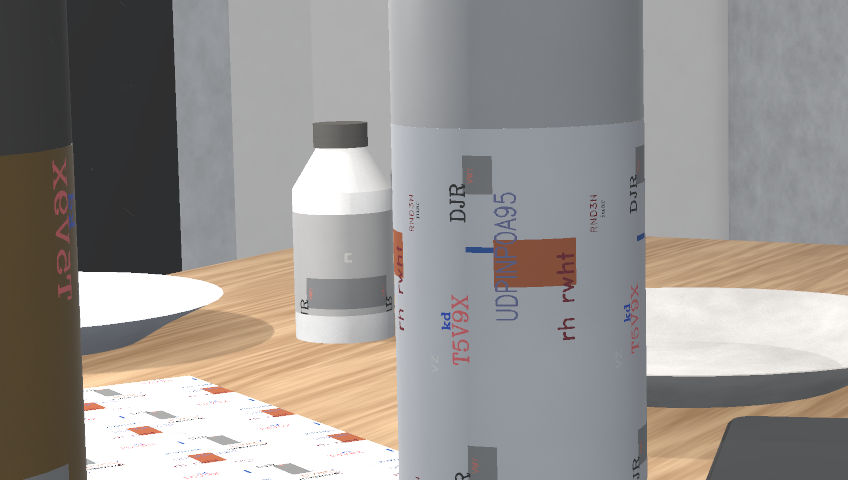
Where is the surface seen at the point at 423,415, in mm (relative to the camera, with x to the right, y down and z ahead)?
(0, 52, 606)

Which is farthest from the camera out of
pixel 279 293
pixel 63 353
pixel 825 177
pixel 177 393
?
pixel 825 177

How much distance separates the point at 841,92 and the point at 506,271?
13.158 feet

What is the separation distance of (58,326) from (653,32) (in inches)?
173.80

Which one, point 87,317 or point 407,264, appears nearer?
point 407,264

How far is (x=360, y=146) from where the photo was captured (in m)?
1.121

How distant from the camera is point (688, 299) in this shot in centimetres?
111.6

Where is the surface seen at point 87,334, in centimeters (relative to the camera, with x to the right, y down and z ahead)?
(-17.4, 4.9, 106.3)

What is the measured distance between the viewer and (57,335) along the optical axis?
18.69 inches

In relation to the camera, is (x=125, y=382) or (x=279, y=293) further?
(x=279, y=293)

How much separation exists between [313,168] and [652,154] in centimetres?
378.0

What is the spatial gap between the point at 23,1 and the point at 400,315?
0.629 feet

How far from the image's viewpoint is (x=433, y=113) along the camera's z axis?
23.25 inches

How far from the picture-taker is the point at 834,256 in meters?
1.426

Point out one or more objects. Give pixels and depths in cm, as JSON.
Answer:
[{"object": "bottle", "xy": [343, 240], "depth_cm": 111.0}]

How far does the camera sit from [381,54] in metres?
4.553

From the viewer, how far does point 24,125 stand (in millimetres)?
461

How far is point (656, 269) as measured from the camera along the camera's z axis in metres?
1.381
